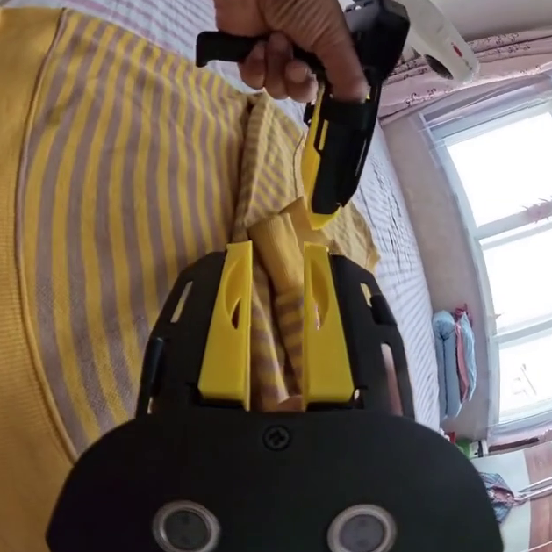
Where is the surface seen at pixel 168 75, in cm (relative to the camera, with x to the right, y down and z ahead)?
(-11.2, -20.1, 18.4)

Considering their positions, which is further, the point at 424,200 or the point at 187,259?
the point at 424,200

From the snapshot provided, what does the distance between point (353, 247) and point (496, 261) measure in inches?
83.69

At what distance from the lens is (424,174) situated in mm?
1698

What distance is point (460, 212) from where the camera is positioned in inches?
61.99

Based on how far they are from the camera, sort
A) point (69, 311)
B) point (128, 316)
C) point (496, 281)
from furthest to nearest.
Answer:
1. point (496, 281)
2. point (128, 316)
3. point (69, 311)

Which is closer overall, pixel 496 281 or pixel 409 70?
pixel 409 70

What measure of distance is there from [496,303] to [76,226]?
8.394 feet

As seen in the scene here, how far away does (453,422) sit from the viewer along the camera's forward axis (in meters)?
1.622

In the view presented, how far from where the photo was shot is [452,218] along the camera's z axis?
63.66 inches

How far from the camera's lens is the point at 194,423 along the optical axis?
1.99 inches

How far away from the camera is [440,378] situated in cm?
129.0

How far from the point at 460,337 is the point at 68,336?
5.729ft

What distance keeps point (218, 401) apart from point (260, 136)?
292mm

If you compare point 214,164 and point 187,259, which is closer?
point 187,259

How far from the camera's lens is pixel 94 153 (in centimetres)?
12.7

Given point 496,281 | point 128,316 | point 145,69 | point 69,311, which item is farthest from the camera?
point 496,281

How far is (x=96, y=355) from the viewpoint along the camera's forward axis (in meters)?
0.114

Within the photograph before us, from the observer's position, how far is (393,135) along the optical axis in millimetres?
1814

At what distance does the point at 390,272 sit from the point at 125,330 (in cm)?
75.5

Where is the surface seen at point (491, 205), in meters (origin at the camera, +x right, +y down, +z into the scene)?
(1.905, -0.562, 1.611)

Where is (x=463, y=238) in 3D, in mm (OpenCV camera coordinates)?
(1476, -258, 1583)

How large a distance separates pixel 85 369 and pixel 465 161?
267.6 cm
